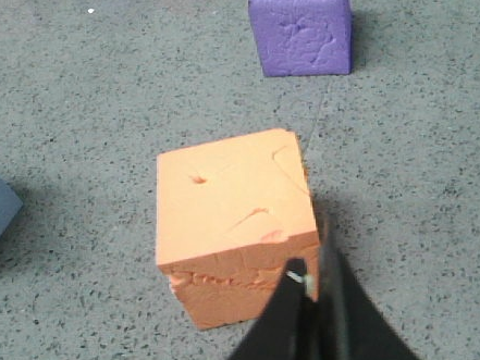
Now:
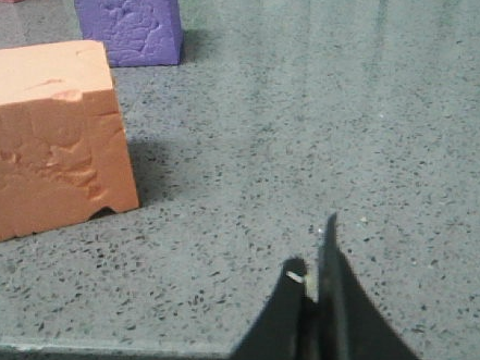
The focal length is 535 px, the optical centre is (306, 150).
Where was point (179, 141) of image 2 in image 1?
[359, 202]
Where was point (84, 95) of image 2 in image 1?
[290, 237]
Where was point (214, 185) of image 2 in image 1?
[399, 274]
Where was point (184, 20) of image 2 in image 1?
out of view
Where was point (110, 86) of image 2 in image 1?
[313, 225]
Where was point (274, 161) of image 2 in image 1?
[460, 244]
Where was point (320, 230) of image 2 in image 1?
out of view
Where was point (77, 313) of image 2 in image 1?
out of view
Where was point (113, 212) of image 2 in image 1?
hidden
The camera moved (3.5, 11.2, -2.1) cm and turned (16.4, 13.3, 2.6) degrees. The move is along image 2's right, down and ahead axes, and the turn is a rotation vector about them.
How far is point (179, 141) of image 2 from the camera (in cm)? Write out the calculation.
In image 1: (359, 202)
Lens distortion: small
Without the rotation = (359, 202) rotated by (-16.4, -13.3, -2.6) degrees = (239, 367)
Parallax in y = 367 - 141 = 226 px
Pixels from centre = 367 - 150 = 217 px
Depth = (focal length * move down - pixels from centre * move ahead) / parallax = (535 * 11.2 - 217 * (-2.1)) / 226 = (5992 - (-455.7)) / 226 = 6447.7 / 226 = 28.5 cm
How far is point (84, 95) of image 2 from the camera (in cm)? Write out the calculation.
In image 1: (290, 237)
Lens distortion: small
Without the rotation = (290, 237) rotated by (-16.4, -13.3, -2.6) degrees = (162, 418)
Parallax in y = 418 - 95 = 323 px
Pixels from centre = 418 - 150 = 268 px
Depth = (focal length * move down - pixels from centre * move ahead) / parallax = (535 * 11.2 - 268 * (-2.1)) / 323 = (5992 - (-562.8)) / 323 = 6554.8 / 323 = 20.3 cm
